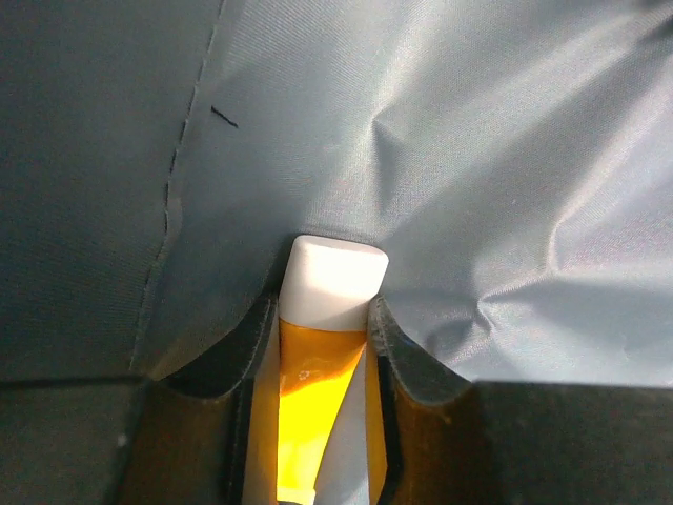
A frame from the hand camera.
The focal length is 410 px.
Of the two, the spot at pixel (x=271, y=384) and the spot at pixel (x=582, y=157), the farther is the spot at pixel (x=582, y=157).
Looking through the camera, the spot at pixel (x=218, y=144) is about 10.7 cm away.
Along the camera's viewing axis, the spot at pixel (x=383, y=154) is 12.5 cm out.
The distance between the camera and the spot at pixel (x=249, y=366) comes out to 8.2 cm.
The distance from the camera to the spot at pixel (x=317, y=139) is 11.5 cm.
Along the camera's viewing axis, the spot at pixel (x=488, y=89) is 11.9 cm out.
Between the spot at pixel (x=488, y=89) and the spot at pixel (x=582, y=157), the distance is 3.6 cm.
